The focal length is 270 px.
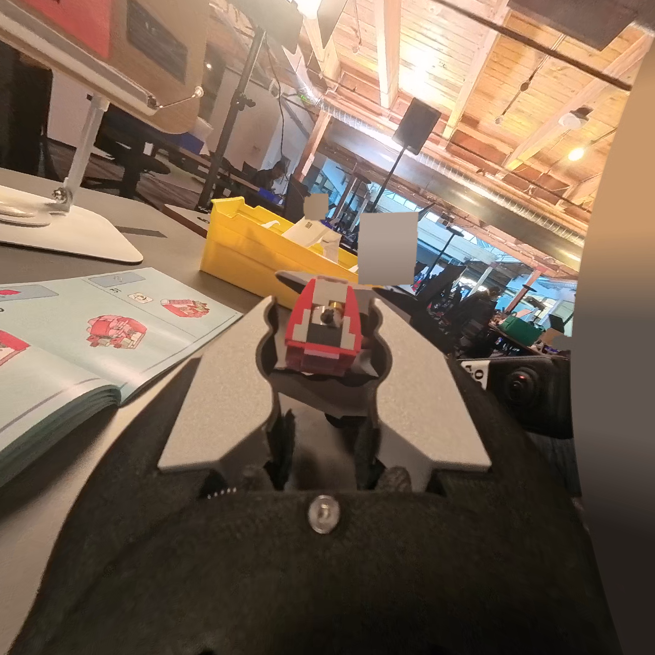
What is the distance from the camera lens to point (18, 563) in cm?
9.3

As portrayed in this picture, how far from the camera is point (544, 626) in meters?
0.039

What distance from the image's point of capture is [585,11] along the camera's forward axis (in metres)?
1.632

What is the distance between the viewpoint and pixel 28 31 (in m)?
0.216

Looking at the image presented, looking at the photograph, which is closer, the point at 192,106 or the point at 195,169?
the point at 192,106

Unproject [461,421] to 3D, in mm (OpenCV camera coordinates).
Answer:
(35, 25, 72)

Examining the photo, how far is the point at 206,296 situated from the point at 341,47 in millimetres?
6337

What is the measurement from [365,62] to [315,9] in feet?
17.970

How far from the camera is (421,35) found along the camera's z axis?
359.1cm

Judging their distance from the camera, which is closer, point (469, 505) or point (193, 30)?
point (469, 505)

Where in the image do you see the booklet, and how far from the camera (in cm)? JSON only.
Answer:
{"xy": [106, 326], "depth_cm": 20.9}

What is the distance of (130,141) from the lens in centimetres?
226.2

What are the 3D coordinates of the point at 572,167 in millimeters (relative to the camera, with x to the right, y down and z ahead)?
(3910, -2546, 4378)

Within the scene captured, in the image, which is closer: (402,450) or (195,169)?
(402,450)

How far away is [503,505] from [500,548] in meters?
0.011

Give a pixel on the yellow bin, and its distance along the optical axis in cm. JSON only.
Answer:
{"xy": [248, 248], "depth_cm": 39.3}

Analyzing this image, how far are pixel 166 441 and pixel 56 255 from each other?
1.016 feet

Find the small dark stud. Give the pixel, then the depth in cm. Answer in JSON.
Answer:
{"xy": [328, 314], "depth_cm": 12.5}

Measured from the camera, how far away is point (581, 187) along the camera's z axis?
15.047 ft

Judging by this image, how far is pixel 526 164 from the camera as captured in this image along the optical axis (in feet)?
15.811
